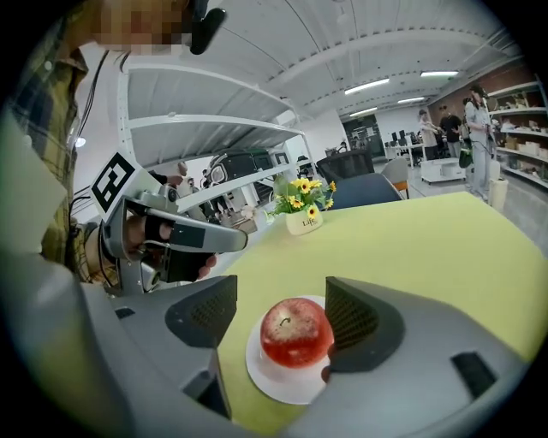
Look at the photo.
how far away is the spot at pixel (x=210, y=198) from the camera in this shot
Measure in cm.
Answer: 60.7 cm
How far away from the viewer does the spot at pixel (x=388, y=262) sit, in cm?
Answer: 19.4 cm
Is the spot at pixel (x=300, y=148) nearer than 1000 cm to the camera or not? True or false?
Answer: true
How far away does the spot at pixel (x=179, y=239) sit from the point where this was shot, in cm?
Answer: 10.6 cm
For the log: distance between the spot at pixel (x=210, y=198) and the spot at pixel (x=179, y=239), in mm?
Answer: 567 mm
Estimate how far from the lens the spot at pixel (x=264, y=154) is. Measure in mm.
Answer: 1155 mm
